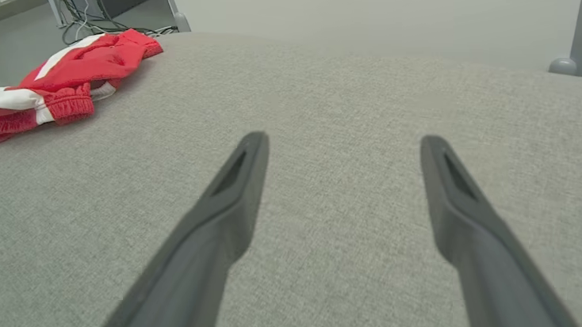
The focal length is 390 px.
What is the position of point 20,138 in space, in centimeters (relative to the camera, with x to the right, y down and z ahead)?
(-26.7, -2.6, 41.9)

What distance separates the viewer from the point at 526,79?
319 mm

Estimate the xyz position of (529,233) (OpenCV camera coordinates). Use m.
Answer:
(0.126, 0.038, 0.193)

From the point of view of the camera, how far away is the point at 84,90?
1.332 feet

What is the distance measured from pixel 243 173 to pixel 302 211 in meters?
0.16

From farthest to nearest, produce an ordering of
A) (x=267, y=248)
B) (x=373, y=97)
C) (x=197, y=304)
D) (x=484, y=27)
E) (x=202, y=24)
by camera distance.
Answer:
(x=202, y=24), (x=484, y=27), (x=373, y=97), (x=267, y=248), (x=197, y=304)

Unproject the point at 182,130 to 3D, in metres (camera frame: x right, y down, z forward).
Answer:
(-0.093, -0.030, 0.353)

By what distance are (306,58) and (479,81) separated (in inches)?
7.77

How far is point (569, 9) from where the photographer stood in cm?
48.4

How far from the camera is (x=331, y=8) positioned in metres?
0.76

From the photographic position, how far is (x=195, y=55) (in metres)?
0.51

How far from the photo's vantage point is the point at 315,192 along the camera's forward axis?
0.25 metres

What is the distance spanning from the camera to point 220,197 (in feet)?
0.29

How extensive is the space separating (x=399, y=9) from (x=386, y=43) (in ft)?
0.25

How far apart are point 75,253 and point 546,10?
63.0 cm

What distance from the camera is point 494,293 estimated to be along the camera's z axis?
6.6 centimetres

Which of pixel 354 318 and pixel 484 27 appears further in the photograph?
pixel 484 27

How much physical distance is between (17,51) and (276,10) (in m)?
1.85

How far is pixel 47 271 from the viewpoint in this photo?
26.9 centimetres

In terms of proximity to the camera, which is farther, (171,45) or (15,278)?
(171,45)

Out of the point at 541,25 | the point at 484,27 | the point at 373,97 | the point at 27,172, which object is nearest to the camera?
the point at 373,97

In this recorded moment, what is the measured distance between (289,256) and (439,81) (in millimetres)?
219
